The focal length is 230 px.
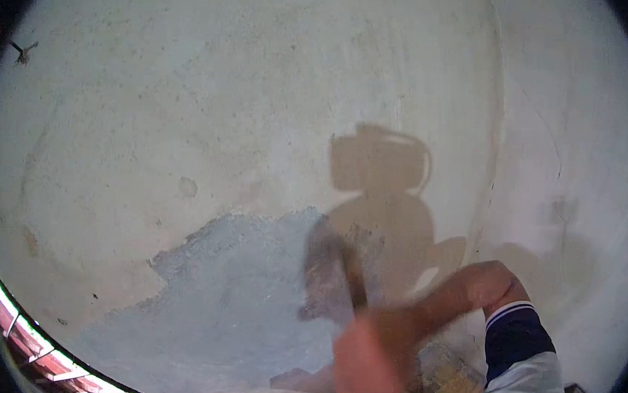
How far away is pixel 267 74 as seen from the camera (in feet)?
0.493

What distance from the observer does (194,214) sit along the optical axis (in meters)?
0.166

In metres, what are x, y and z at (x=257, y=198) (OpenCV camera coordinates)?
(-0.048, 0.002, 0.190)

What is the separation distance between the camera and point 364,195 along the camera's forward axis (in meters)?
0.251

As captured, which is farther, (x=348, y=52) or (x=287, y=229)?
(x=287, y=229)

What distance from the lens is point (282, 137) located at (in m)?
0.177

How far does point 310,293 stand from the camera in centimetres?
28.0

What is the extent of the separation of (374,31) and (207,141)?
0.178 metres

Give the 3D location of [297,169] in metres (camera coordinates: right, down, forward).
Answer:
(-0.015, -0.024, 0.196)

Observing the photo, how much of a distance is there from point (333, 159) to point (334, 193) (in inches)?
1.45

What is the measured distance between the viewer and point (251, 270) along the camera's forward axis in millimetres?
218

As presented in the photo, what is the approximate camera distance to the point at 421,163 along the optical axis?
280 millimetres

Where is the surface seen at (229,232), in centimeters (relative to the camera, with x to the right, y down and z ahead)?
(-7.5, 3.1, 18.9)

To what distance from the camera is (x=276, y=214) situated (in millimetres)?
206

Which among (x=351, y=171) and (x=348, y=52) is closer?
(x=348, y=52)

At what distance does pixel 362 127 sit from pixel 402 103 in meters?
0.063

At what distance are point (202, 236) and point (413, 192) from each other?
270 millimetres

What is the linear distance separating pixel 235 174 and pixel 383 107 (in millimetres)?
158

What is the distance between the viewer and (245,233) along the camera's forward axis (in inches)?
7.81

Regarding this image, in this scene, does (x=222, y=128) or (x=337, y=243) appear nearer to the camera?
(x=222, y=128)

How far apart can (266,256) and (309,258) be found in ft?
0.173
